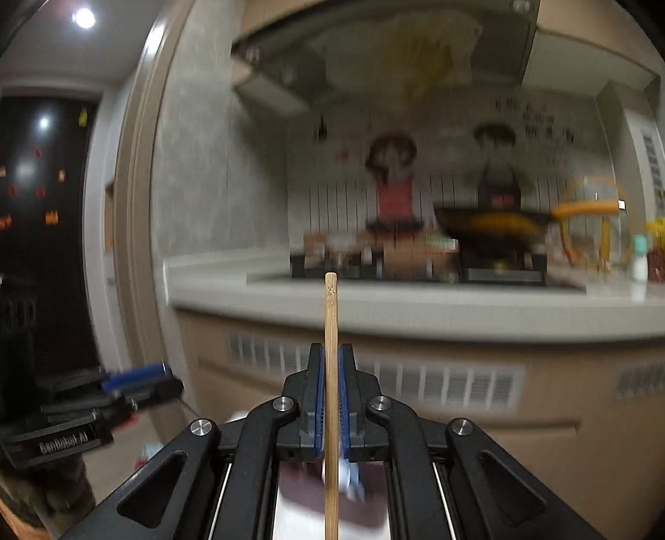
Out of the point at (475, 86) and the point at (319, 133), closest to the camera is the point at (475, 86).
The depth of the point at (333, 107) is 95 cm.
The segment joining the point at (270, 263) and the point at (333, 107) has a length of 68 cm.
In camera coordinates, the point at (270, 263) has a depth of 96 cm.
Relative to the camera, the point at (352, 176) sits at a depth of 96 cm.
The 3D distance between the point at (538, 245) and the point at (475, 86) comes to 66 cm.
